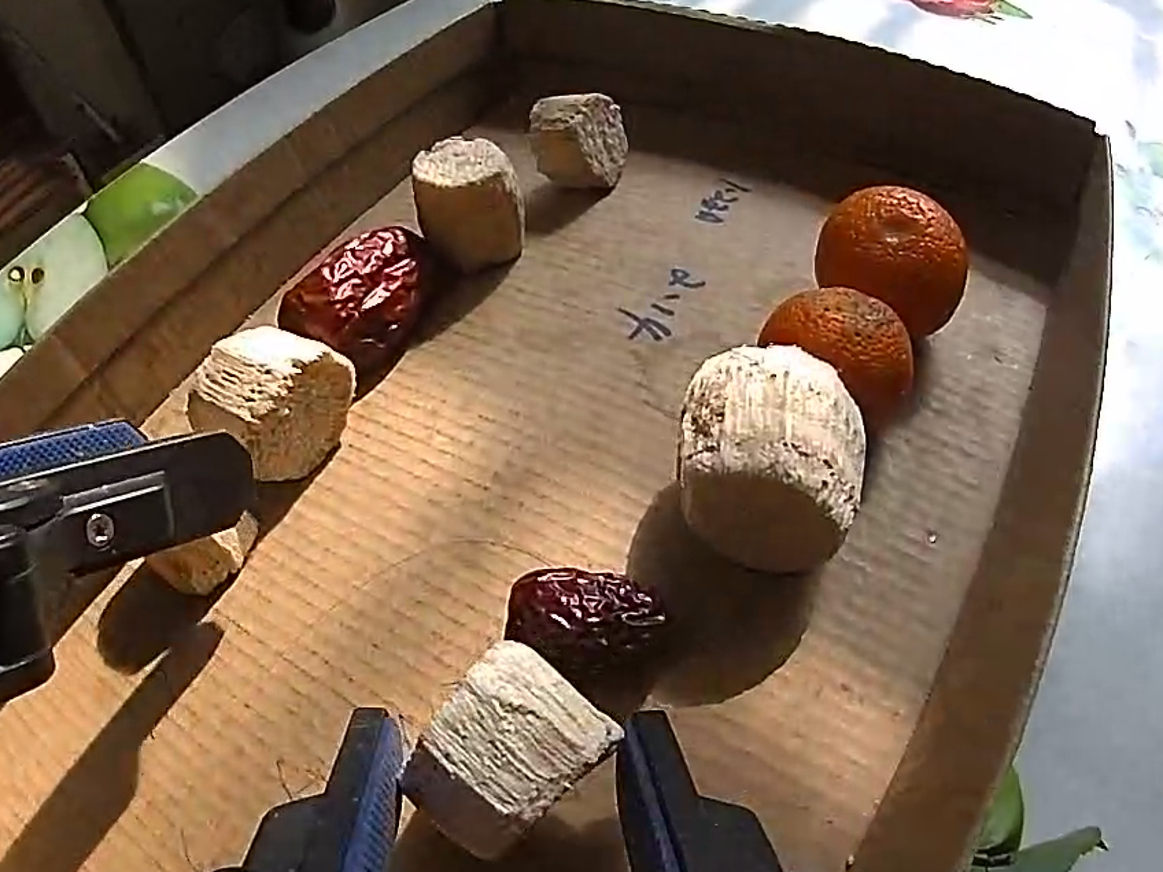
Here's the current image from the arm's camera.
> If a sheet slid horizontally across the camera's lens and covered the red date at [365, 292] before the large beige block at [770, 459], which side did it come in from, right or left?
Left
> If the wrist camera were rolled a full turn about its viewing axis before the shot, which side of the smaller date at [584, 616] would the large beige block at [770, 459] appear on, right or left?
Right
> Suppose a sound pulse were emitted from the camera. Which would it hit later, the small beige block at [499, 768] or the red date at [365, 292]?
The red date
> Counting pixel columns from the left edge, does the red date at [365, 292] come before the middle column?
Yes
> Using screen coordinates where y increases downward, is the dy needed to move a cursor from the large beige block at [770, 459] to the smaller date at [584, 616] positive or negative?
Positive
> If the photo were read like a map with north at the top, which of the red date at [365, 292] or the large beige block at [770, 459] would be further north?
The red date
